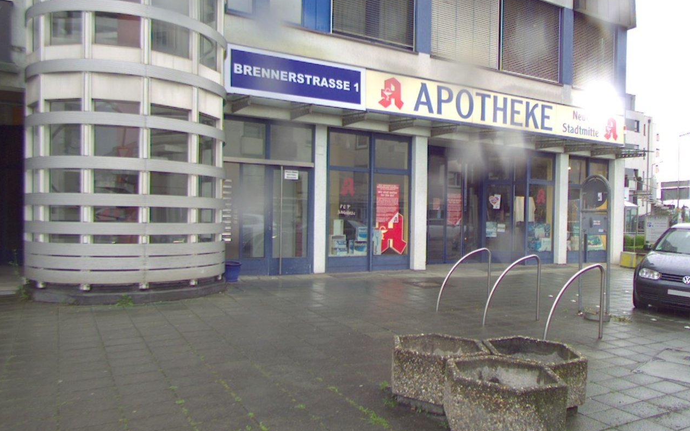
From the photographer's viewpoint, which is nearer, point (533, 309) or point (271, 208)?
point (533, 309)

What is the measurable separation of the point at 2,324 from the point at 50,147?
12.3 ft

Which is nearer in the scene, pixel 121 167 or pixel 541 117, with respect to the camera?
pixel 121 167

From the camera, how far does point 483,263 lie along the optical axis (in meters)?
14.2

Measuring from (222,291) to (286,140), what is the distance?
5.01 meters

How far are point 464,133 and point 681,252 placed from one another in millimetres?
5770

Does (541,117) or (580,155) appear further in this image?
(580,155)

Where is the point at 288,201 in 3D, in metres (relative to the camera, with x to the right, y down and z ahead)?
(-1.29, -0.30, 12.75)

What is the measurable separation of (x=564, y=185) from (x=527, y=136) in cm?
266

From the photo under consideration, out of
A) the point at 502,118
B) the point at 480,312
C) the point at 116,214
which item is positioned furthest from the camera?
the point at 502,118

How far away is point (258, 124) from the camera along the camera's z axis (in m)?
11.9

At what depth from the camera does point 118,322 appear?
6.63m

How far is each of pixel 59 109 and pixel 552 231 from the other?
12161mm

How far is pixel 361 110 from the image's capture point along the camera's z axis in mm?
10897

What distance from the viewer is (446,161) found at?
18.0 m

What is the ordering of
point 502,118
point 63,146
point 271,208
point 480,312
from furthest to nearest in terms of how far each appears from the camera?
point 502,118
point 271,208
point 63,146
point 480,312

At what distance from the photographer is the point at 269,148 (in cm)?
1254

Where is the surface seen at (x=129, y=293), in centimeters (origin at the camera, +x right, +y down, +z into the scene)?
(-291, 103, 754)

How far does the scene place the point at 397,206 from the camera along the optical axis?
1238cm

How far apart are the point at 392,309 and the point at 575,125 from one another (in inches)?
386

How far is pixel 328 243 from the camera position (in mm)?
11585

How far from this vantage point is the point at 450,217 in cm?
1479

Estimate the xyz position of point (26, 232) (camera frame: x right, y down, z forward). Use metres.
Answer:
(-4.58, 0.24, 8.15)
